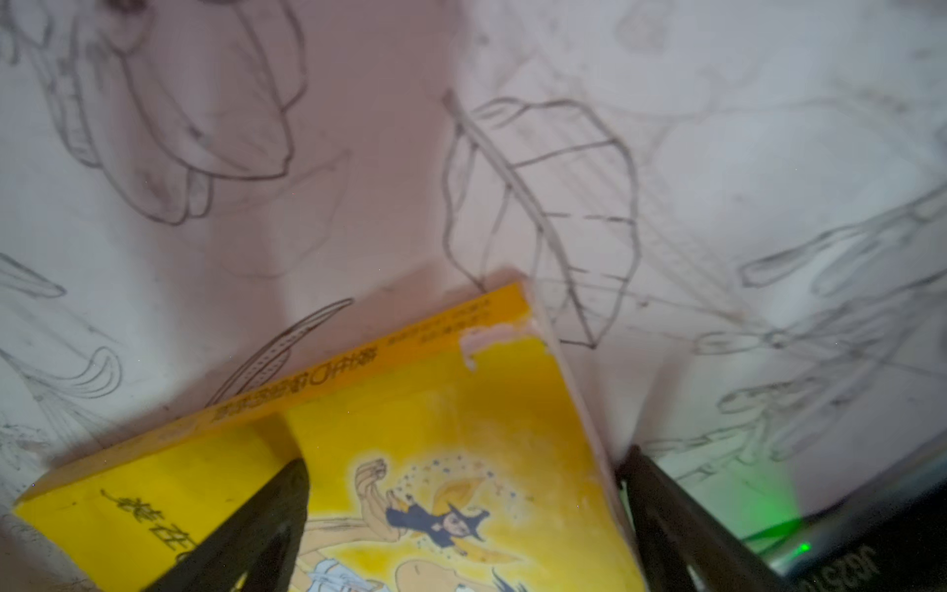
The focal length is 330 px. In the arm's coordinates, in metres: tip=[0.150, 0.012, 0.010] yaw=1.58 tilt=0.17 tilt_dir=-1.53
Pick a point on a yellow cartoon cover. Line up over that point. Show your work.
Yellow cartoon cover: at (461, 490)
Spot straight below the gripper: (461, 478)
Gap right in the picture ≈ 0.001 m
Gap up in the picture ≈ 0.005 m, after correcting for the viewing angle (in raw pixels, the point is below the landing spot)
Picture right, in the arm's axes = (cos(yaw), sin(yaw)) = (cos(1.58), sin(1.58)) = (-0.009, 1.000)
Picture up, in the arm's axes = (-sin(yaw), cos(yaw)) = (-1.000, -0.009)
Move = gap right × picture right + gap up × picture up = 0.001 × (-0.009, 1.000) + 0.005 × (-1.000, -0.009) = (-0.005, 0.001) m
Target = tip + move = (0.150, 0.012) + (-0.005, 0.001) = (0.145, 0.013) m
Length of the move = √((-0.005)² + 0.001²) = 0.005 m
Lined up already (within 0.02 m)? 0.005 < 0.02, so yes
